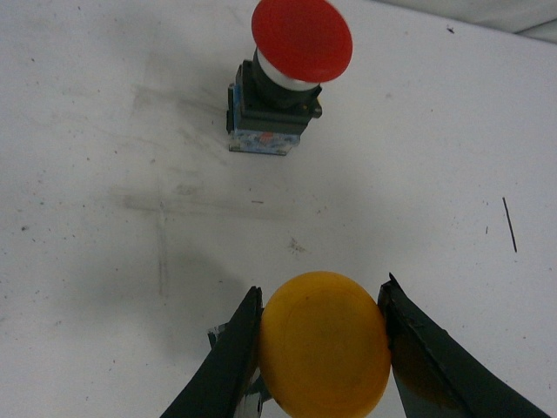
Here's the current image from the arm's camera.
Operator: Estimate how far the yellow button located at (324, 343) lies from the spot at pixel (251, 153) in the physical scene.
Robot: 12 centimeters
Operator: Is the red-capped button located at (286, 70) nearer the camera than the spot at pixel (21, 257) is?
Robot: Yes
Operator: From where this photo was taken, how far away is the yellow button located at (324, 343)?
Robot: 8 centimeters
Operator: Any idea how far the red-capped button located at (286, 70) is from the spot at pixel (130, 197)?
Robot: 9 centimeters
Operator: Compared with the spot at pixel (130, 197), is the spot at pixel (499, 342) farther from the camera?
Robot: Yes
